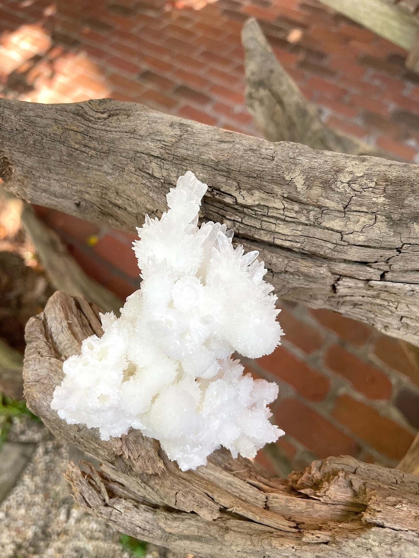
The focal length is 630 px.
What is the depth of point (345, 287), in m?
0.856
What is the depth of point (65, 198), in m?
0.954
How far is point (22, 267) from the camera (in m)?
1.562
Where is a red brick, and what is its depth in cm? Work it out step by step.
Position in the image: (313, 429)
Endpoints: (277, 408), (355, 454)
Apparent size = √((355 − 277)² + (454 − 408)²) = 91 px
Actual size ≈ 18.5 cm
Distance = focal length × actual size / apparent size = 630 × 18.5 / 91 = 128.1 cm
